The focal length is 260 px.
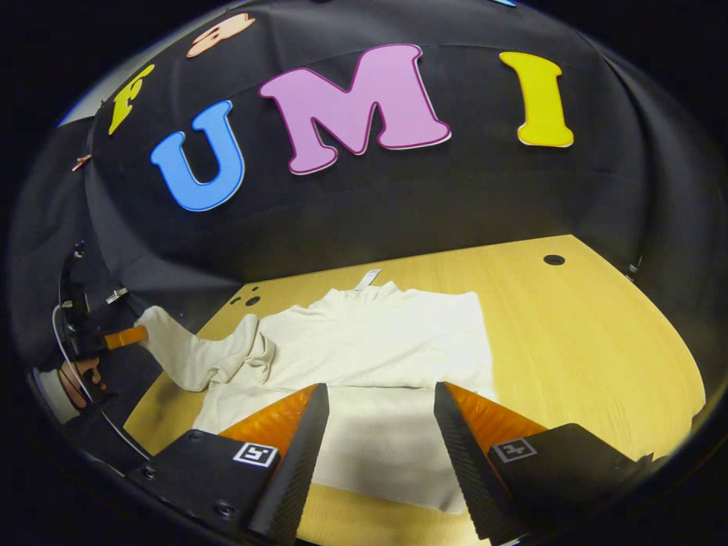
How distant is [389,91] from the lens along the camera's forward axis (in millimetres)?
376

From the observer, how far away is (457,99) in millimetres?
371

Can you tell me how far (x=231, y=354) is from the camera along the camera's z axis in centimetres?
47.2

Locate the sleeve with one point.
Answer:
(188, 357)

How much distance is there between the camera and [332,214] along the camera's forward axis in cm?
61.1

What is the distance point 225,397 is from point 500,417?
44.3 centimetres

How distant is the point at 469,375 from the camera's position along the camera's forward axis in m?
0.28

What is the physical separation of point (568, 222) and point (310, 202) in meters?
0.72

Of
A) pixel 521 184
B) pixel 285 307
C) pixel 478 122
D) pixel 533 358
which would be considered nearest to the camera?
pixel 533 358

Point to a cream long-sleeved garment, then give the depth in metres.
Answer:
(375,345), 0.401 metres

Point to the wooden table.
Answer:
(578, 337)

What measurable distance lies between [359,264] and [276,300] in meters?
0.27

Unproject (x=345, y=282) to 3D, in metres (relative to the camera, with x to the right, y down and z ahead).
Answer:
(-0.050, 0.030, 0.671)

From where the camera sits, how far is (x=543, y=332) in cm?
31.4

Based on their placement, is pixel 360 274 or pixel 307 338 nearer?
pixel 307 338

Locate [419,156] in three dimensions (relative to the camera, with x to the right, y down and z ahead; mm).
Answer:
(116, -286, 480)

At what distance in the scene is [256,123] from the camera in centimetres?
44.3

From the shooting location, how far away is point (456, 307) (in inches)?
17.18

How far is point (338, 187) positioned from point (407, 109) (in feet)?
0.85

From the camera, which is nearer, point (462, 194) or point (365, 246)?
point (462, 194)
